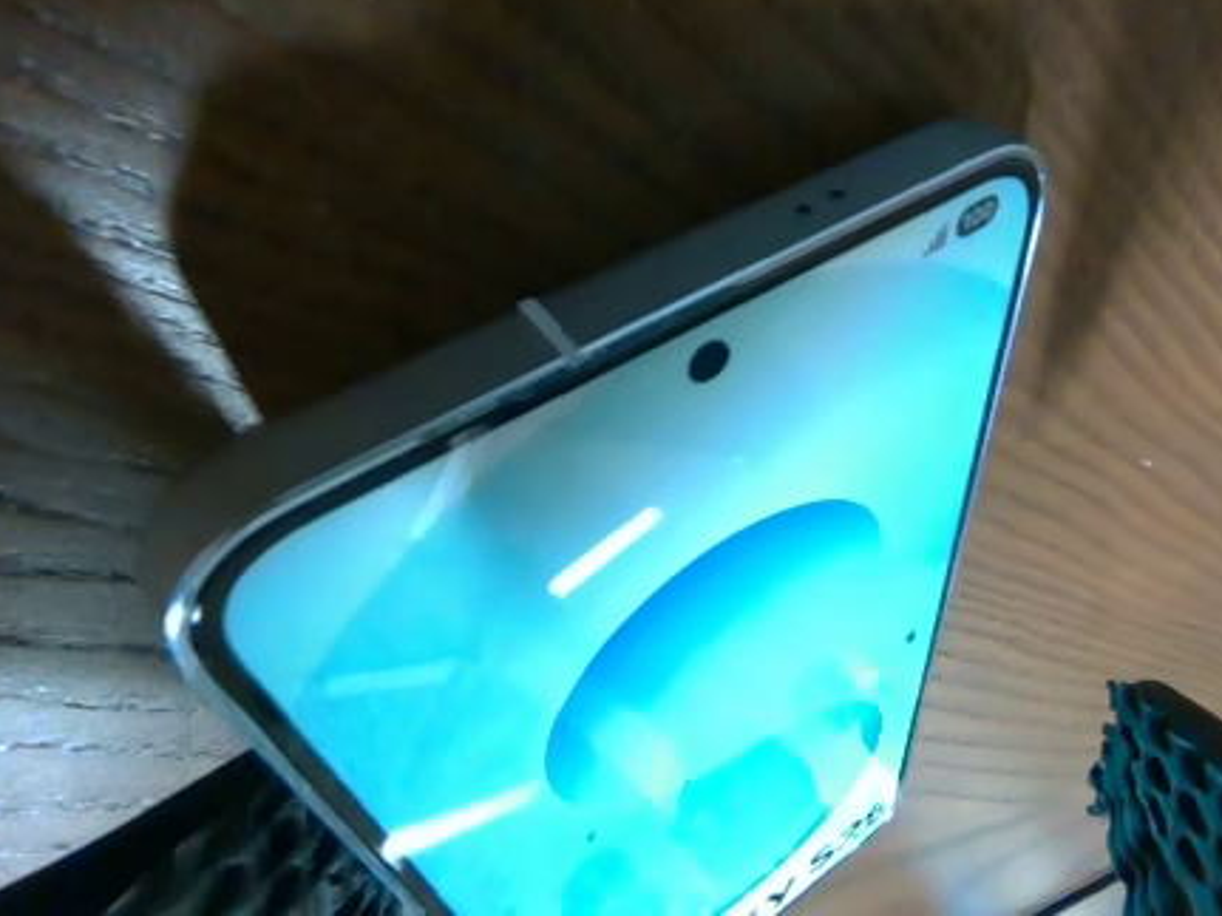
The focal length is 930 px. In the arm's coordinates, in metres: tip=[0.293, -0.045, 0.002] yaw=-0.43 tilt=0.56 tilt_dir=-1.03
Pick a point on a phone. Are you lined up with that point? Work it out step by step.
Phone: at (557, 577)
Spot straight below the gripper: (722, 697)
Offset right in the image ≈ -0.013 m
Offset up in the image ≈ 0.031 m
Image right, in the arm's axes = (cos(yaw), sin(yaw)) = (cos(-0.43), sin(-0.43)) = (0.909, -0.417)
Image up, in the arm's axes = (-sin(yaw), cos(yaw)) = (0.417, 0.909)
Move = offset right × image right + offset up × image up = -0.013 × (0.909, -0.417) + 0.031 × (0.417, 0.909) = (0.001, 0.034) m
Target = tip + move = (0.293, -0.045) + (0.001, 0.034) = (0.294, -0.011) m
Distance to move = √(0.001² + 0.034²) = 0.034 m
Lined up (within 0.02 m)? 0.034 ≥ 0.02, so no
